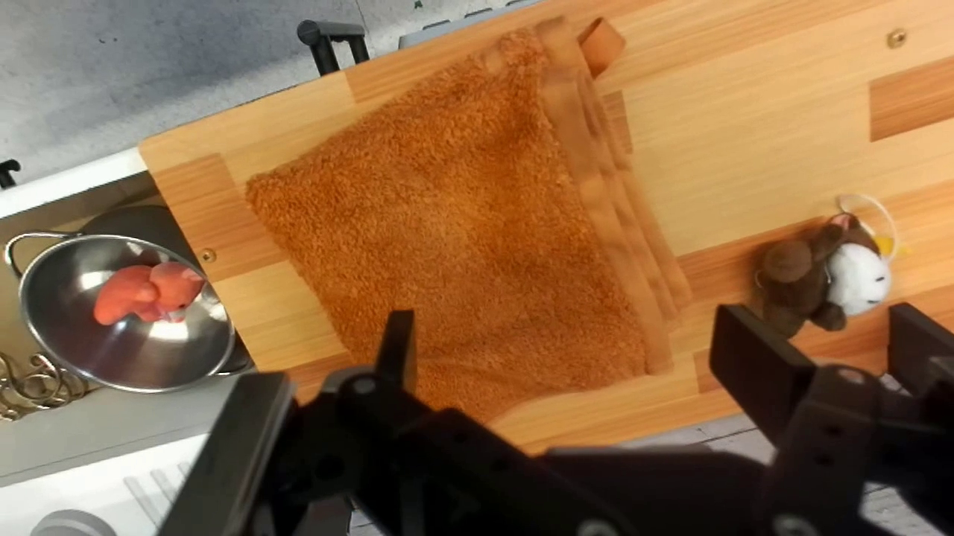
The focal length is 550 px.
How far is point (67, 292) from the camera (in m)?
0.345
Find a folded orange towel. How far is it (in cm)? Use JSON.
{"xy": [461, 216], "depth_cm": 25.5}
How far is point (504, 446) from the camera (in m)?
0.088
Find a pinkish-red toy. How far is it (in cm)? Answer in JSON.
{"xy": [148, 292], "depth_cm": 34.9}
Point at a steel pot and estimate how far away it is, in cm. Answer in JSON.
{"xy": [68, 342], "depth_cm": 34.9}
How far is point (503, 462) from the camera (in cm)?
8.4
